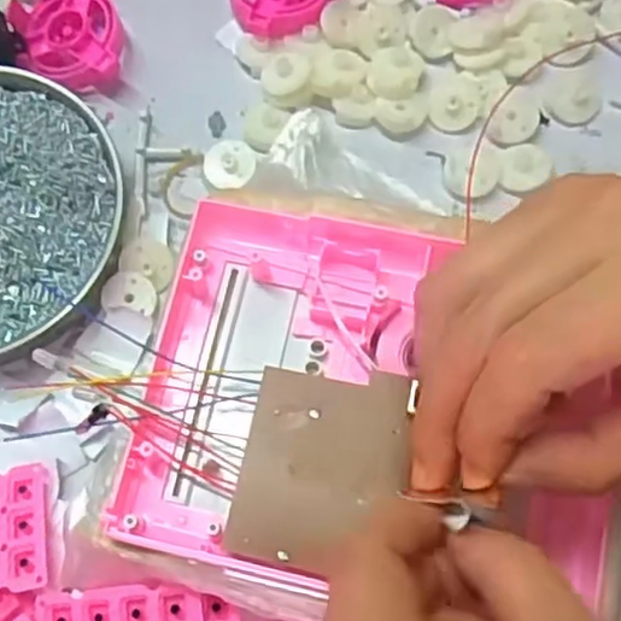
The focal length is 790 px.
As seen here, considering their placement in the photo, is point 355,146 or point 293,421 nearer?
point 293,421

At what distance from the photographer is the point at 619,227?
0.679 ft

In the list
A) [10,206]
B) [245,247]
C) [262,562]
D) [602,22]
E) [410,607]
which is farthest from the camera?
[602,22]

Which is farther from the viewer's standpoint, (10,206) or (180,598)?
(10,206)

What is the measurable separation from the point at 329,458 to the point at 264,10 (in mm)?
213

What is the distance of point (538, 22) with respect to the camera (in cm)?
38.3

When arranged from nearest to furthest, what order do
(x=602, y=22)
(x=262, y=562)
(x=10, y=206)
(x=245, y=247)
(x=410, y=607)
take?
(x=410, y=607)
(x=262, y=562)
(x=245, y=247)
(x=10, y=206)
(x=602, y=22)

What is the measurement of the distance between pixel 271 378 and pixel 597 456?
113mm

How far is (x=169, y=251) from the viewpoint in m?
0.336

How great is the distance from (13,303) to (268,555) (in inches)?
6.14

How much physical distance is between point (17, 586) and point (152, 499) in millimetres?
59

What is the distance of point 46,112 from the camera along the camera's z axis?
1.136 feet

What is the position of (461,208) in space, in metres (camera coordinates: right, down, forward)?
(0.065, -0.044, 0.355)

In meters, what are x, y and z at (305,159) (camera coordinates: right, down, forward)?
(-0.003, -0.065, 0.353)

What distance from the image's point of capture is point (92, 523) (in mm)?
271

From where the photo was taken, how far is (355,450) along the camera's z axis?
0.275m

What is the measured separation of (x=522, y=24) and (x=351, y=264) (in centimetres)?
15.6

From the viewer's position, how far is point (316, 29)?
0.376 m

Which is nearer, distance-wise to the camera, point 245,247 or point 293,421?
point 293,421

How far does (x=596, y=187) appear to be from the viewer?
222 mm

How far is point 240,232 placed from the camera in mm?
308

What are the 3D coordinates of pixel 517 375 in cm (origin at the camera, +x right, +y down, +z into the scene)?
(5.2, 1.7, 20.3)

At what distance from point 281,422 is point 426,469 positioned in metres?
0.064
